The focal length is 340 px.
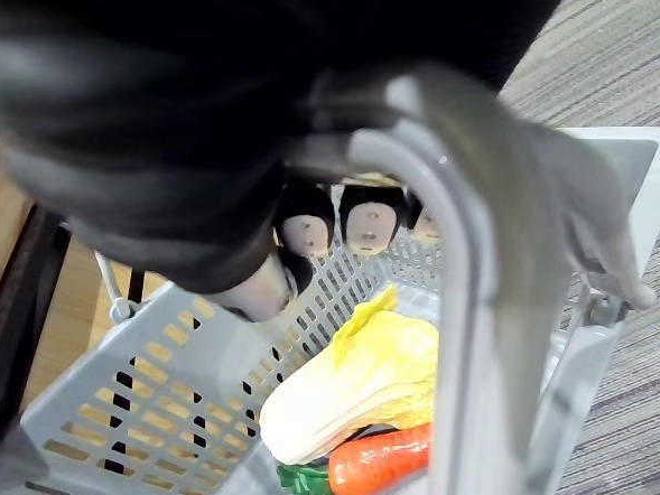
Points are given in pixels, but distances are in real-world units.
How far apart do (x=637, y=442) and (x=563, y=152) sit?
1.779 ft

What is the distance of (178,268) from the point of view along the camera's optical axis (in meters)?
0.070

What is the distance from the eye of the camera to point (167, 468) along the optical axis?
0.250 meters

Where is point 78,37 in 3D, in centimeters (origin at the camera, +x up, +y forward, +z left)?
(2.6, 4.2, 3.1)

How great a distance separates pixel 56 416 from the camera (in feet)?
0.626

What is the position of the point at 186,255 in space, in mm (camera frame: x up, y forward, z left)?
(-2, 67, 29)

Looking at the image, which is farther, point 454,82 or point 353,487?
point 353,487

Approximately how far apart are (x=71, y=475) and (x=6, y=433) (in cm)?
4.7

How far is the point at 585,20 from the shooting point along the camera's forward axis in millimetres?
848

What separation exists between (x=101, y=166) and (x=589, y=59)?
103.3 cm

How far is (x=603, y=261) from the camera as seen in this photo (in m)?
0.103

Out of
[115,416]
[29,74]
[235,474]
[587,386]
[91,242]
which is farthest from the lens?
[235,474]

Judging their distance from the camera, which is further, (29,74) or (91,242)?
(91,242)

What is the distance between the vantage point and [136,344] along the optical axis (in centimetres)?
21.7

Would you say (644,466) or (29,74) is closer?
(29,74)

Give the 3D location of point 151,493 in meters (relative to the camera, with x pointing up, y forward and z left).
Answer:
(-0.190, 0.243, 0.137)

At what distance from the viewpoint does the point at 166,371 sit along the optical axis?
232mm

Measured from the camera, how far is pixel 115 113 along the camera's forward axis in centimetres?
4.6

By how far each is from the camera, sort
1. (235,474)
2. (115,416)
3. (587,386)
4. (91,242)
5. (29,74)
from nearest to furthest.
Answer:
(29,74) < (91,242) < (587,386) < (115,416) < (235,474)

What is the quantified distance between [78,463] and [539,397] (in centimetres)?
26.5

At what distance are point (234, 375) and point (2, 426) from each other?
0.155 m

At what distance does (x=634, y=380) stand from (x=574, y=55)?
723 millimetres

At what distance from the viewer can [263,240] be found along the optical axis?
7.8 centimetres
